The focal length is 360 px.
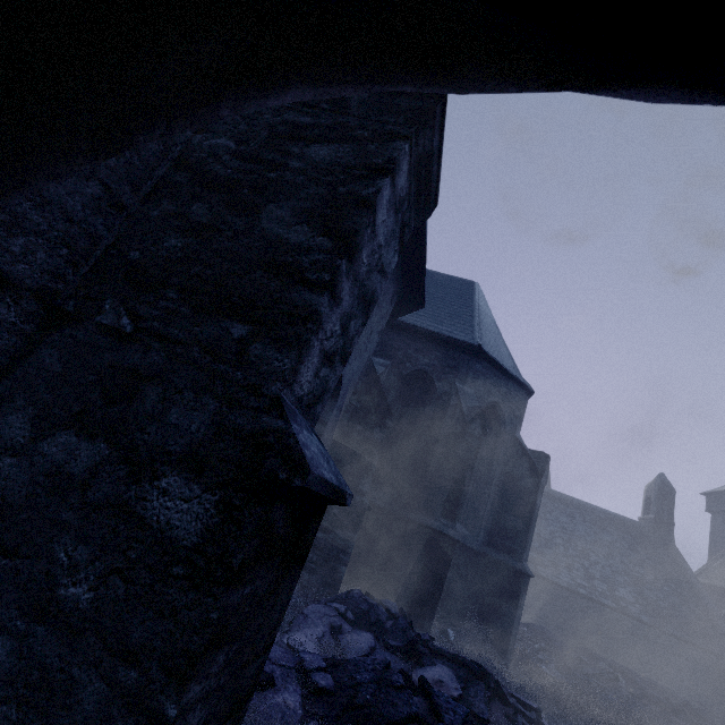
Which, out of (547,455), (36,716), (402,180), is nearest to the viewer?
(36,716)

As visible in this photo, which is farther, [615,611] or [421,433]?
[615,611]

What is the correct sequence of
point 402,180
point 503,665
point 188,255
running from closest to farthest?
point 188,255 → point 402,180 → point 503,665

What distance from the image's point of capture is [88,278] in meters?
1.63

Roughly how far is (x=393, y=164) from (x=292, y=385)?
3.62ft

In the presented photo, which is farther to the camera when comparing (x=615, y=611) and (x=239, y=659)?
(x=615, y=611)

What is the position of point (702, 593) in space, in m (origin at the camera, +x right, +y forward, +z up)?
(19.69, 20.97, -13.33)

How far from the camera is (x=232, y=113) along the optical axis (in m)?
1.04

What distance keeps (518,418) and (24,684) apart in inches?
471

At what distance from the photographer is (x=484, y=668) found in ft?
16.8

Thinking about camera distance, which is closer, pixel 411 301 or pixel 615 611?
pixel 411 301

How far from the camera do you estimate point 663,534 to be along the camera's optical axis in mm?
24984

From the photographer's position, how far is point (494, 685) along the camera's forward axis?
200 inches

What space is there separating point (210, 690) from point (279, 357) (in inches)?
40.6

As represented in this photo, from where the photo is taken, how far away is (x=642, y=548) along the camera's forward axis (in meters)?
23.7

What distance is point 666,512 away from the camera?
25656mm

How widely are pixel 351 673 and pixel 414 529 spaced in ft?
17.0

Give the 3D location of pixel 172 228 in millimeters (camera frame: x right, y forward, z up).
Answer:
(-885, 1690, 626)

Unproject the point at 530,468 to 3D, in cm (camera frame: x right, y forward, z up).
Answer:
(488, 1052, -307)

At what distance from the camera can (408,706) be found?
3275 mm

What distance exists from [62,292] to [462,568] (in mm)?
10339

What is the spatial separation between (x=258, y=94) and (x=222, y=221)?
0.77 meters

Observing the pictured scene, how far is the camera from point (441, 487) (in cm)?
848
